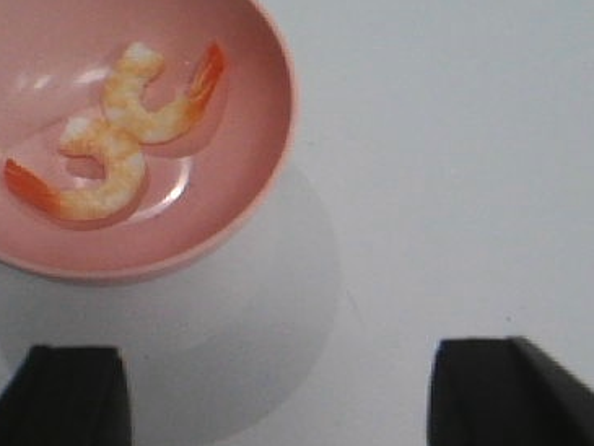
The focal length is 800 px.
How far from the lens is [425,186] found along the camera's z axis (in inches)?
13.35

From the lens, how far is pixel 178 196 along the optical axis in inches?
12.47

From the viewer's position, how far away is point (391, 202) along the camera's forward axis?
13.19 inches

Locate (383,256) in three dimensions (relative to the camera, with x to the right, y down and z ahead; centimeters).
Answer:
(3.5, 1.3, 32.6)

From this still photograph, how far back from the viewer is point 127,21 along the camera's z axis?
0.319 metres

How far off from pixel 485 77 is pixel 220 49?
124 mm

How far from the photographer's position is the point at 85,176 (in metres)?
0.316

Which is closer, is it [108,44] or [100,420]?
[100,420]

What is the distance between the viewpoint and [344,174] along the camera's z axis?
0.338 metres

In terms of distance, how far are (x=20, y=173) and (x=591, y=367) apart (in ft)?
0.758

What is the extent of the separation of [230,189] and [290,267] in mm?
42

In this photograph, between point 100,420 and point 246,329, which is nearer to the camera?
point 100,420

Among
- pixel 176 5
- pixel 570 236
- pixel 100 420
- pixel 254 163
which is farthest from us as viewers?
pixel 570 236

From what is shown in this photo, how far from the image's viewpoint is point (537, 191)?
1.126ft

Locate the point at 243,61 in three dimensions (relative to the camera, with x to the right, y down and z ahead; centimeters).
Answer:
(-2.1, -6.4, 31.1)

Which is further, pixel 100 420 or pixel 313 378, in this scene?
pixel 313 378

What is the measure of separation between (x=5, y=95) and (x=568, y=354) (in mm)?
240

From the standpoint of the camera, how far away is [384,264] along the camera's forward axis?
32.5 centimetres

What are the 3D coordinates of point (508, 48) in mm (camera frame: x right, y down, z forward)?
(97, -80, 370)

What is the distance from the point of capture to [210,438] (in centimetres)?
29.4

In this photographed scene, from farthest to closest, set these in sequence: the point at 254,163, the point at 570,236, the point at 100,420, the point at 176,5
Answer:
the point at 570,236 > the point at 176,5 > the point at 254,163 > the point at 100,420

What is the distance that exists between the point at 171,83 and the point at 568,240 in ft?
0.576
